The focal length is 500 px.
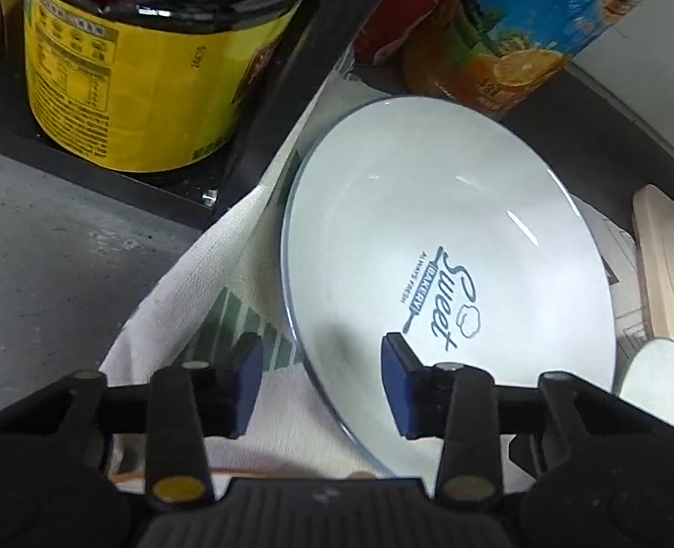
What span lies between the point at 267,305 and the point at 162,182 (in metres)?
0.065

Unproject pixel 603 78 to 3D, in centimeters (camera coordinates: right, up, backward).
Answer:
(21.5, 15.0, -33.2)

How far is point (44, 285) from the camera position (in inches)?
6.55

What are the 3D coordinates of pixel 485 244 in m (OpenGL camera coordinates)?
(0.082, 0.015, -0.266)

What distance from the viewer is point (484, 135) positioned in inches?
9.87

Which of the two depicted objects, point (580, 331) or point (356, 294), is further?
point (580, 331)

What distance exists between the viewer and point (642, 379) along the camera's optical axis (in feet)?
0.910

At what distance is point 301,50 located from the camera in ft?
0.362

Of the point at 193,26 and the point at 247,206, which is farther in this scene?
the point at 247,206

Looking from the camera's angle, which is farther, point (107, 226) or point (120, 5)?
point (107, 226)

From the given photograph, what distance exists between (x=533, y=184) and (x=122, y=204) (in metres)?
0.213

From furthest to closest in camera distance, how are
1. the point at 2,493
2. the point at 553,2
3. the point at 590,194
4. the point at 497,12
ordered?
the point at 590,194
the point at 497,12
the point at 553,2
the point at 2,493

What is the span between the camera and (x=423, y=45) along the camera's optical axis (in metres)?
0.262

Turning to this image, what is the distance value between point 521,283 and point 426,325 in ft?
0.238

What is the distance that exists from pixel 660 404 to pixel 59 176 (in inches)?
15.42

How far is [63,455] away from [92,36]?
105 millimetres

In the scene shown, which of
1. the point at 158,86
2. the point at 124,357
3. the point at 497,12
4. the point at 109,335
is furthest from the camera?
the point at 497,12

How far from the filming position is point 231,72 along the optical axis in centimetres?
13.7

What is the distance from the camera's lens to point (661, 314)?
31.1cm

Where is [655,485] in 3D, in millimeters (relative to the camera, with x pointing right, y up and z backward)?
(46, -32, -56)

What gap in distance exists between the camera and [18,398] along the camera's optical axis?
150mm

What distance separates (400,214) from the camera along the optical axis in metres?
0.240

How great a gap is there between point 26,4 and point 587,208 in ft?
1.157
